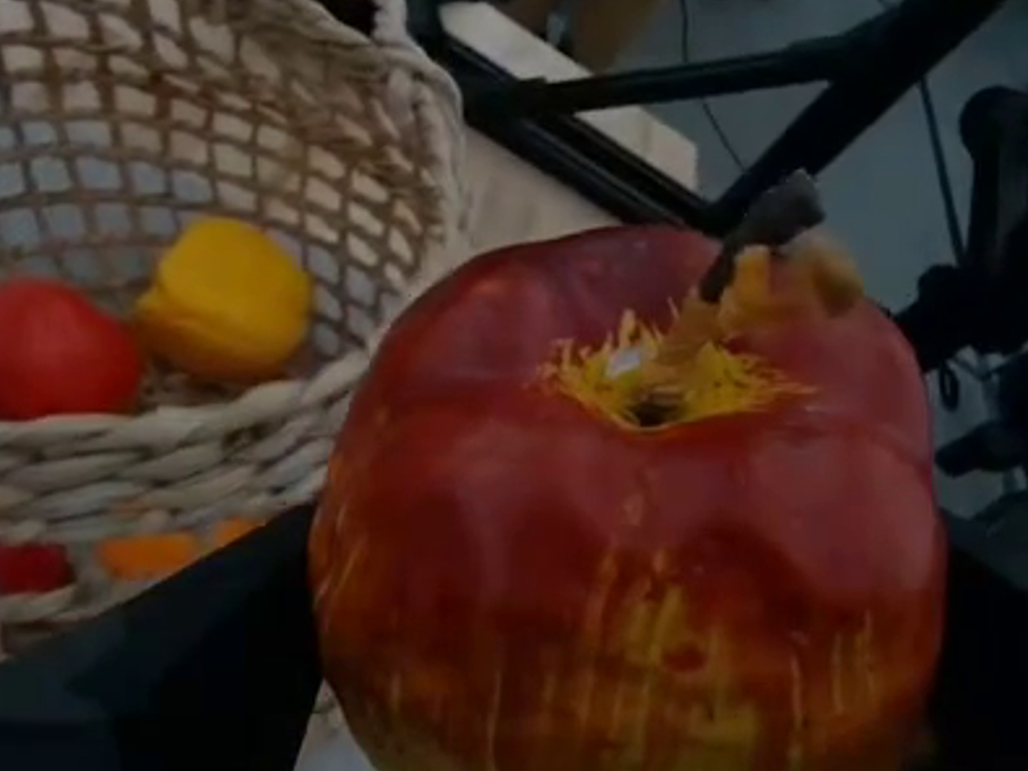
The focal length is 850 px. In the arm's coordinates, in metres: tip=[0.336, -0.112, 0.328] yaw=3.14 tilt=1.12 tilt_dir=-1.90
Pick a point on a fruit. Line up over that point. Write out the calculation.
Fruit: pixel (227, 300)
Where the gripper would land: (620, 545)
Gap right in the image ~ -0.033 m
Gap up in the image ~ 0.238 m
Image right, in the arm's axes = (cos(yaw), sin(yaw)) = (cos(3.14), sin(3.14)) = (-1.000, 0.002)
Image up, in the arm's axes = (-sin(yaw), cos(yaw)) = (-0.002, -1.000)
Move = gap right * image right + gap up * image up = -0.033 * (-1.000, 0.002) + 0.238 * (-0.002, -1.000) = (0.033, -0.238) m
Target = tip + move = (0.336, -0.112) + (0.033, -0.238) = (0.369, -0.350) m
Length of the move = sqrt(0.033**2 + (-0.238)**2) = 0.240 m
Lined up to begin with (within 0.02 m)? 0.240 >= 0.02, so no
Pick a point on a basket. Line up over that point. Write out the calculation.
Basket: pixel (6, 92)
Where the gripper would land: (620, 545)
Gap right in the image ~ -0.153 m
Gap up in the image ~ 0.293 m
Image right, in the arm's axes = (cos(yaw), sin(yaw)) = (cos(3.14), sin(3.14)) = (-1.000, 0.002)
Image up, in the arm's axes = (-sin(yaw), cos(yaw)) = (-0.002, -1.000)
Move = gap right * image right + gap up * image up = -0.153 * (-1.000, 0.002) + 0.293 * (-0.002, -1.000) = (0.152, -0.293) m
Target = tip + move = (0.336, -0.112) + (0.152, -0.293) = (0.488, -0.405) m
Length of the move = sqrt(0.152**2 + (-0.293)**2) = 0.330 m
Lined up to begin with (within 0.02 m)? 0.330 >= 0.02, so no
